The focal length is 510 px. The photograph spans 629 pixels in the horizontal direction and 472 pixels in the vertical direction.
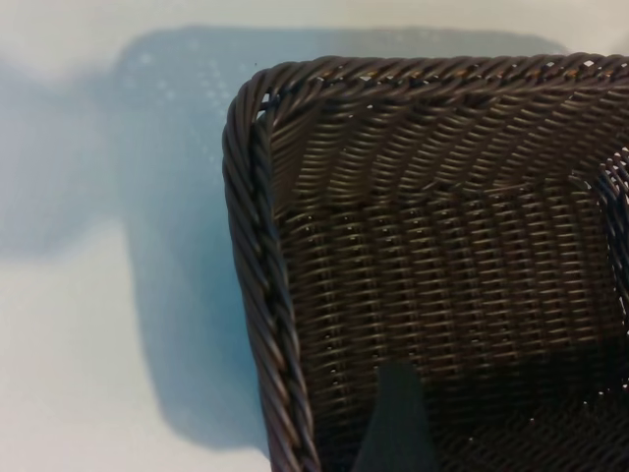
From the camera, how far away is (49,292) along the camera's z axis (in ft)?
0.746

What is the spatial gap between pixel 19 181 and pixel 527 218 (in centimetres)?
25.4

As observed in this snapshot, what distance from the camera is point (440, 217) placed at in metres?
0.267

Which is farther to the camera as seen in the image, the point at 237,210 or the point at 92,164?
the point at 92,164

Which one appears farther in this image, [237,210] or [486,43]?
[486,43]

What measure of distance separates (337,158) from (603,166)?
0.167 m

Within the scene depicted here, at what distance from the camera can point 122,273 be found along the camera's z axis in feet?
0.776

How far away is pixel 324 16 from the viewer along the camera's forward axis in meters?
0.270

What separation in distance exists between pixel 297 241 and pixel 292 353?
9.7 centimetres

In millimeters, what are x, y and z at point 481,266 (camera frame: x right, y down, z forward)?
(86, 24, 274)

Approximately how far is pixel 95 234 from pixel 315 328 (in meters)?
0.111

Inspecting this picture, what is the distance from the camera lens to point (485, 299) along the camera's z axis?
0.896ft

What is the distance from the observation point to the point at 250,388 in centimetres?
25.3

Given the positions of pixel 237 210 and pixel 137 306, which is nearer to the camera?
pixel 237 210

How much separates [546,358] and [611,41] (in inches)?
8.05

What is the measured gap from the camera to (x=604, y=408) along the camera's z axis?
273 millimetres

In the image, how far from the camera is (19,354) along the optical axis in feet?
0.733

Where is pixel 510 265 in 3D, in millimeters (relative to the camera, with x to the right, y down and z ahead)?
(104, 23, 280)

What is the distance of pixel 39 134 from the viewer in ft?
0.744

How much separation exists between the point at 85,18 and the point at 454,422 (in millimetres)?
263

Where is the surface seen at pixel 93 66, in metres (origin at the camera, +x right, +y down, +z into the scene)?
(-0.104, -0.072, 0.234)
